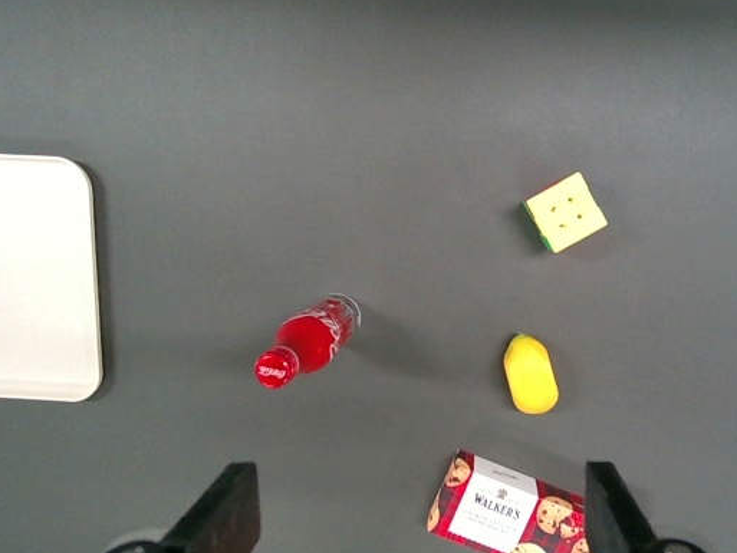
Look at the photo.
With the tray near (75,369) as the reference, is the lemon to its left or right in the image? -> Right.
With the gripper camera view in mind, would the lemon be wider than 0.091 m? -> No.
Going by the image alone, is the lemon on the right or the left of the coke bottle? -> Right.
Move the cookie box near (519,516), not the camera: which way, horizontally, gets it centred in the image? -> Left.
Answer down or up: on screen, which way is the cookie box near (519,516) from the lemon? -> Down.
